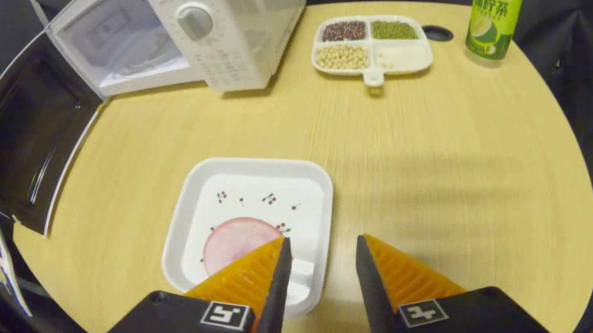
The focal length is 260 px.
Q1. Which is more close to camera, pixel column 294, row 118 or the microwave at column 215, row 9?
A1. microwave at column 215, row 9

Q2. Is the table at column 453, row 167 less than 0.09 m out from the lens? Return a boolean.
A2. false

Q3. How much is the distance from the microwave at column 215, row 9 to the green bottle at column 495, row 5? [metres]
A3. 0.293

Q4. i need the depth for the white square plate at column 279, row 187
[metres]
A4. 0.231

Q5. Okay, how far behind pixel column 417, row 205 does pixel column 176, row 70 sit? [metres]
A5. 0.130

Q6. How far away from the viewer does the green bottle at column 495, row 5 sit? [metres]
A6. 0.150

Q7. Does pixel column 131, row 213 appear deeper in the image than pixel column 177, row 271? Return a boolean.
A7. true

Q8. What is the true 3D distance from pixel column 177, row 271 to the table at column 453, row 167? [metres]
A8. 0.276

